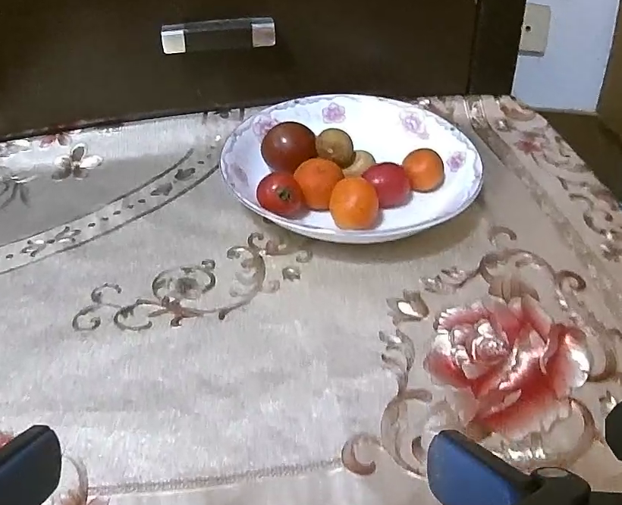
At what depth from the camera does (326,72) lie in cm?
46.6

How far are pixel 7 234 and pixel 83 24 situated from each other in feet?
0.589

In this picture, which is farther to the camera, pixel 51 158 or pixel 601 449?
pixel 51 158

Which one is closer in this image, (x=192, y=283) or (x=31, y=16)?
(x=192, y=283)

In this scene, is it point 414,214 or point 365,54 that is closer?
point 414,214

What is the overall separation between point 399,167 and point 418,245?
54mm

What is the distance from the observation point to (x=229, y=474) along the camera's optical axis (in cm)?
23.7

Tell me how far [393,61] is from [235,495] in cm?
37.7

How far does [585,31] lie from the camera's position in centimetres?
87.9

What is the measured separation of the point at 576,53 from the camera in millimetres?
902

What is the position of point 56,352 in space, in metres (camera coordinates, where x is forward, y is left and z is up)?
(0.283, 0.139, -0.054)

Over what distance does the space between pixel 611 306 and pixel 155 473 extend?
27.9cm

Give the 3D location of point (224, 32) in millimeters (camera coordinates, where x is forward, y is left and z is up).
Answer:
(412, 63, 172)

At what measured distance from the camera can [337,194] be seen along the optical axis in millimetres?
346

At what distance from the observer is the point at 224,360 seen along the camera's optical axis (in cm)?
28.8

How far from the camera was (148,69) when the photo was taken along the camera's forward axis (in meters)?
0.435

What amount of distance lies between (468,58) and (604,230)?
19.9cm

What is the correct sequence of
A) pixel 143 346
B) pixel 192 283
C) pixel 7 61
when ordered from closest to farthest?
pixel 143 346
pixel 192 283
pixel 7 61

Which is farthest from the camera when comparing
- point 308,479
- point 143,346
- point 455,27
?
point 455,27

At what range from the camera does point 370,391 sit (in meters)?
0.275

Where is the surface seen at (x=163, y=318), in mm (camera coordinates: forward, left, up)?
(309, 83, -37)

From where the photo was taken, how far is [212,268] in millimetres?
341

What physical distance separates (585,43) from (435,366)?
2.847 ft
